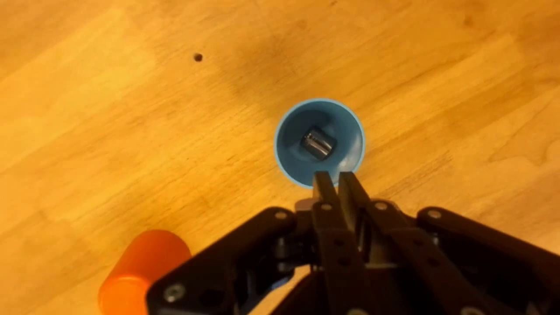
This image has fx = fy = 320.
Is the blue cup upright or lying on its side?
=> Upright
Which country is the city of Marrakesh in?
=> Morocco
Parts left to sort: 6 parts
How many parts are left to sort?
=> 6 parts
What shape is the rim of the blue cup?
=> The rim of the blue cup is round.
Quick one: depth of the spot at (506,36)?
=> about 33.5 cm
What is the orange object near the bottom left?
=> An orange cup
